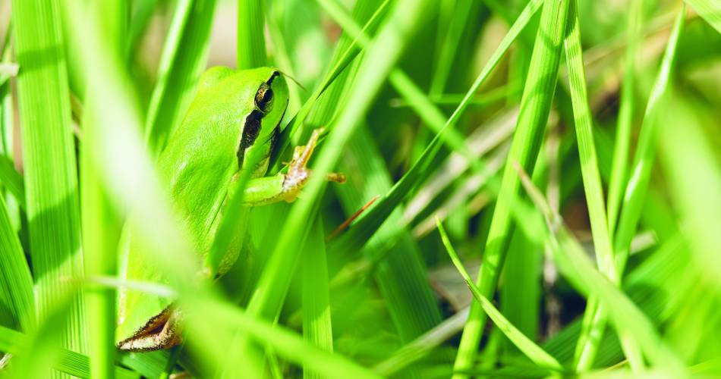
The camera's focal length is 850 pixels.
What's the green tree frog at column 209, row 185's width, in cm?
~1.9 cm
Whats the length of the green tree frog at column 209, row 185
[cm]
~4.4 cm
